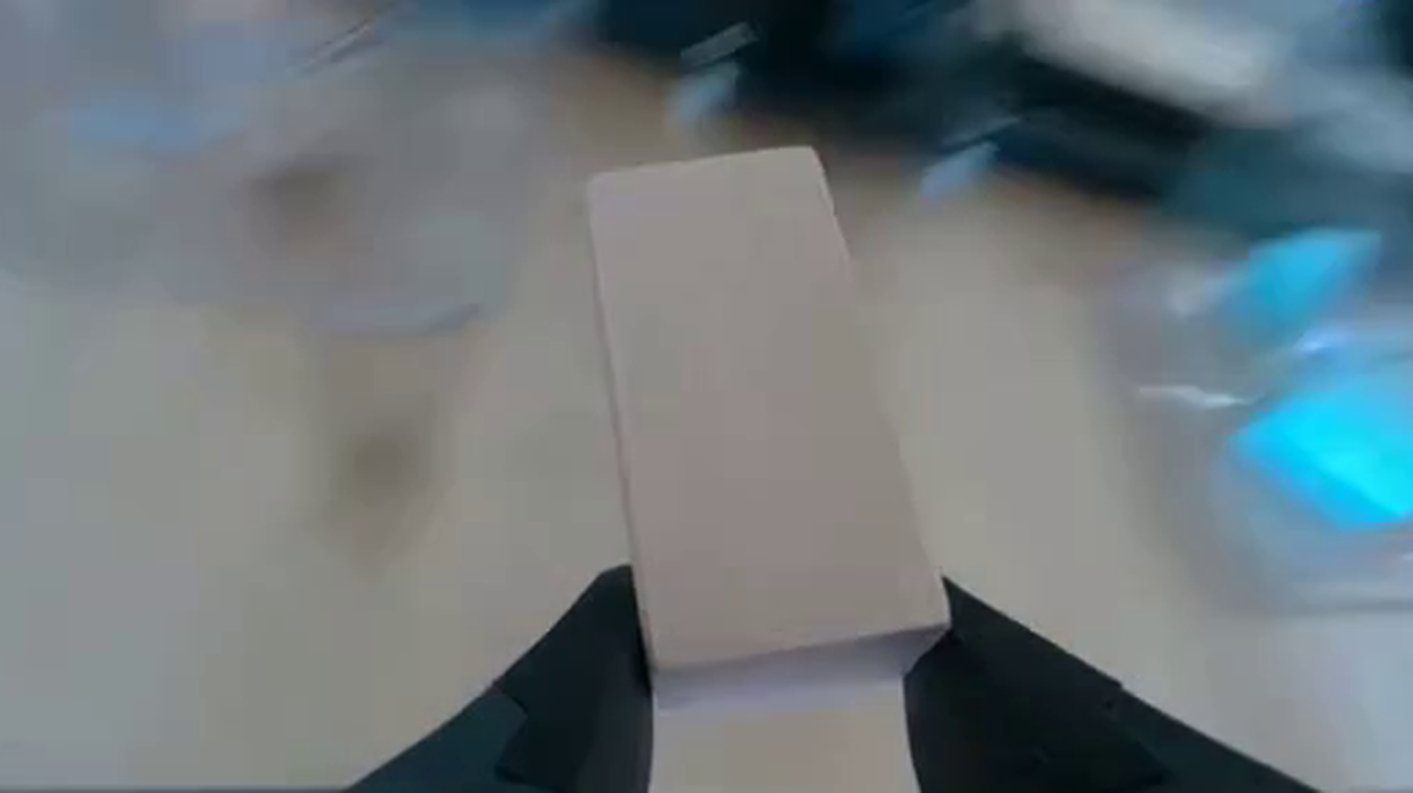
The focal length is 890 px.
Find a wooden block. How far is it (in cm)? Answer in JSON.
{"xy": [793, 600], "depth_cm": 9.4}
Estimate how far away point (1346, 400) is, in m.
0.332
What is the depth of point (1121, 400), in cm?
30.3
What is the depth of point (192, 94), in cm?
26.2
